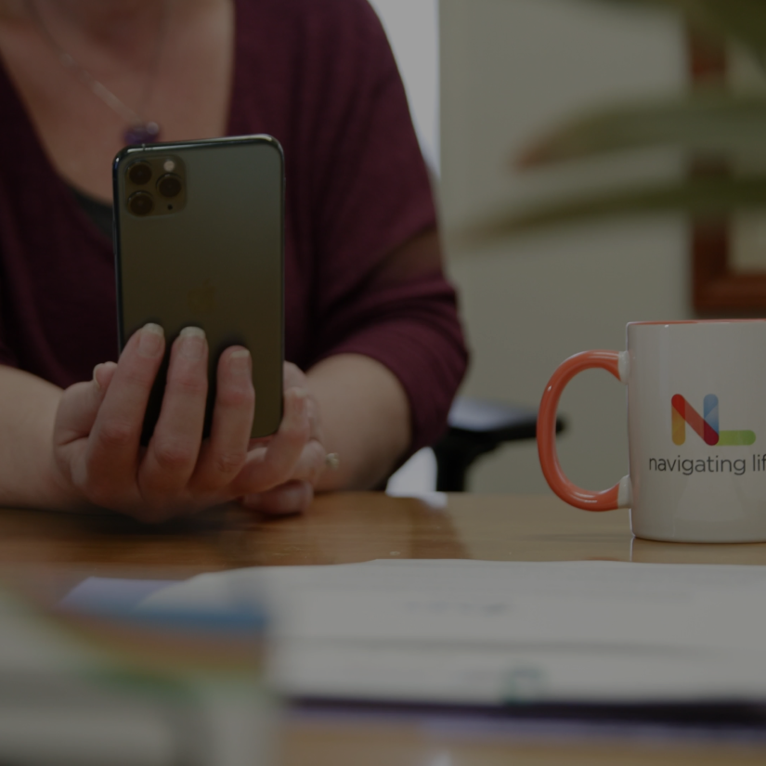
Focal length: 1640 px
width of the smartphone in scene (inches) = 3
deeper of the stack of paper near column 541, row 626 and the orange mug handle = orange mug handle
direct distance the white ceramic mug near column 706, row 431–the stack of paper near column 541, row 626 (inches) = 7
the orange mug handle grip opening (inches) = 2
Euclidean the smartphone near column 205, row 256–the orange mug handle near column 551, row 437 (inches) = 7
